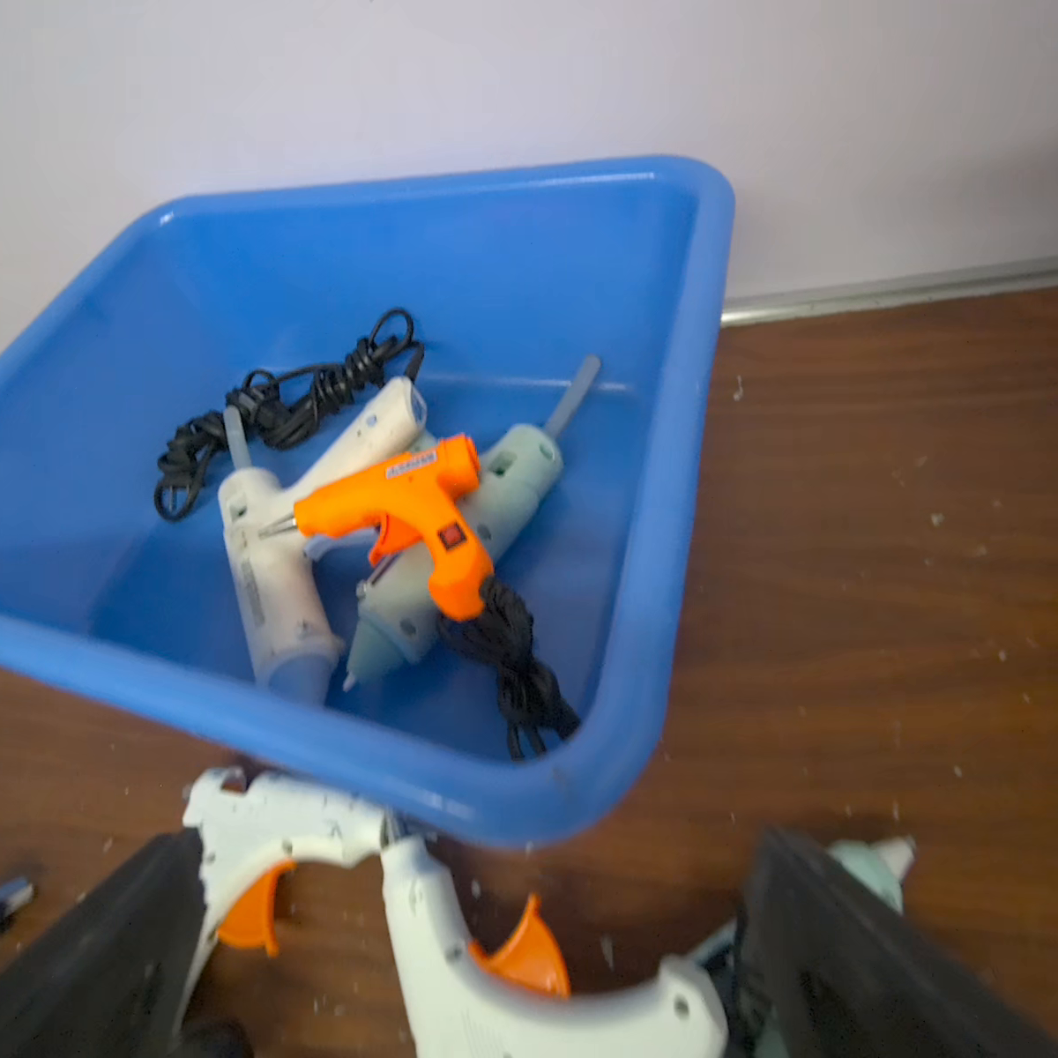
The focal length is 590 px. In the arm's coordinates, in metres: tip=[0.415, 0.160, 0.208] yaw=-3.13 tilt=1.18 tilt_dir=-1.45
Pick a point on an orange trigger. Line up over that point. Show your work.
Orange trigger: pixel (528, 964)
Where the gripper would land: (584, 993)
Error right in the picture: about -0.017 m
Error up in the picture: about 0.006 m
Picture right, in the arm's axes = (cos(yaw), sin(yaw)) = (cos(-3.13), sin(-3.13)) = (-1.000, -0.012)
Picture up, in the arm's axes = (-sin(yaw), cos(yaw)) = (0.012, -1.000)
Move = error right * picture right + error up * picture up = -0.017 * (-1.000, -0.012) + 0.006 * (0.012, -1.000) = (0.017, -0.006) m
New position = tip + move = (0.415, 0.160) + (0.017, -0.006) = (0.432, 0.154) m
Distance to move = sqrt(0.017^2 + (-0.006)^2) = 0.018 m
Lined up to begin with (within 0.02 m)? 0.018 < 0.02, so yes
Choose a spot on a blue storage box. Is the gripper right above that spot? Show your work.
Blue storage box: pixel (5, 553)
Where the gripper would land: (584, 993)
Error right in the picture: about -0.309 m
Error up in the picture: about 0.195 m
Picture right, in the arm's axes = (cos(yaw), sin(yaw)) = (cos(-3.13), sin(-3.13)) = (-1.000, -0.012)
Picture up, in the arm's axes = (-sin(yaw), cos(yaw)) = (0.012, -1.000)
Move = error right * picture right + error up * picture up = -0.309 * (-1.000, -0.012) + 0.195 * (0.012, -1.000) = (0.311, -0.191) m
New position = tip + move = (0.415, 0.160) + (0.311, -0.191) = (0.726, -0.031) m
Distance to move = sqrt(0.311^2 + (-0.191)^2) = 0.365 m
Lined up (within 0.02 m)? 0.365 >= 0.02, so no
